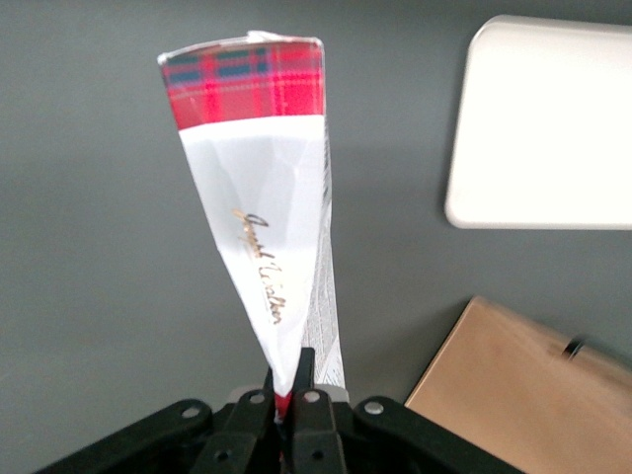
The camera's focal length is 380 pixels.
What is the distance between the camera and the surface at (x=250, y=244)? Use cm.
I'd say 11.8 centimeters.

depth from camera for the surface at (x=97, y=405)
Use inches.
Around 22.7 inches.

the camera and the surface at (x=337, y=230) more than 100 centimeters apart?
no

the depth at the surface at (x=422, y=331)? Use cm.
The camera is 60.9 centimeters from the surface at (x=422, y=331).

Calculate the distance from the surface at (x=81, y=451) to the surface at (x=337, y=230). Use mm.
They're about 453 millimeters apart.

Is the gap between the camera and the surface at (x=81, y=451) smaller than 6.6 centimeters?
no

